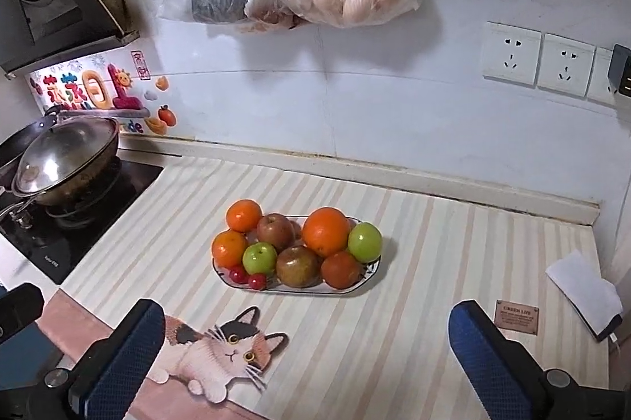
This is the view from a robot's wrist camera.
width (the green fruit at <366, 241>) ... 2 inches
camera range to the plate ... 21 inches
est. distance the plate at <274, 288> to the white paper at <594, 298> ... 21 inches
